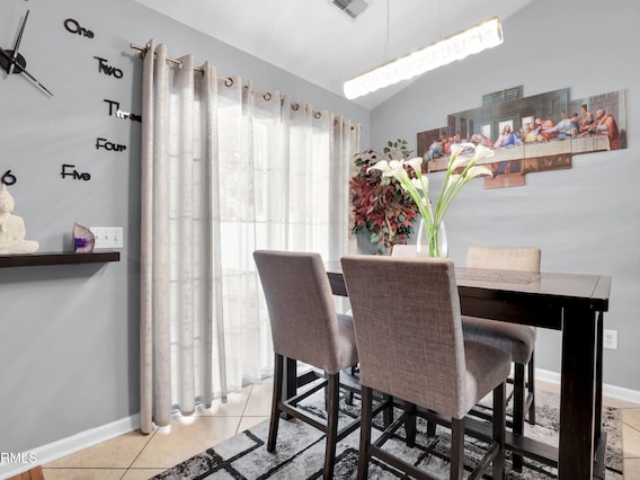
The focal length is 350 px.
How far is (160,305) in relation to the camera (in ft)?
6.24

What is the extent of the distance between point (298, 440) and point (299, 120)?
7.37 ft

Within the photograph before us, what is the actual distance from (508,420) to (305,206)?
192 cm

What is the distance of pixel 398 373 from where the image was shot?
1303 millimetres

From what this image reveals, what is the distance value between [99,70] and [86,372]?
1.56 meters

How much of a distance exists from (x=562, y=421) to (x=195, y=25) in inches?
105

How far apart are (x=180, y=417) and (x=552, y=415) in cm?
225

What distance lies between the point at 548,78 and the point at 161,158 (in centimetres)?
279

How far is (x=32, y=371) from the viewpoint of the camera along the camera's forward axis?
160 centimetres

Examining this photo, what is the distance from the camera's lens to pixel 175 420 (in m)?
2.05

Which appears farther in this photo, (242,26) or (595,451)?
(242,26)

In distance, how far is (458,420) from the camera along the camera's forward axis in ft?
4.02

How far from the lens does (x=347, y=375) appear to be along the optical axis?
7.58 ft

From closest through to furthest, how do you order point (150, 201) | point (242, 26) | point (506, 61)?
1. point (150, 201)
2. point (242, 26)
3. point (506, 61)

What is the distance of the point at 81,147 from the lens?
1.73 metres

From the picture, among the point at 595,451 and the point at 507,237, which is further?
the point at 507,237

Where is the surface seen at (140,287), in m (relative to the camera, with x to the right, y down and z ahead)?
(-1.00, 0.27, 1.92)

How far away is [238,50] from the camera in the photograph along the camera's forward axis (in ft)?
8.00

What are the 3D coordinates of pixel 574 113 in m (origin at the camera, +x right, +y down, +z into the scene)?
(1.81, -0.90, 2.58)

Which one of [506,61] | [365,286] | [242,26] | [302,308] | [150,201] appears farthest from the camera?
[506,61]

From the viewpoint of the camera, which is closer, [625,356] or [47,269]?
[47,269]

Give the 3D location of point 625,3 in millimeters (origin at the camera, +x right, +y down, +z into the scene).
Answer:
(2007, -1552, 2389)

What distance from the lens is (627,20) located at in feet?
7.83
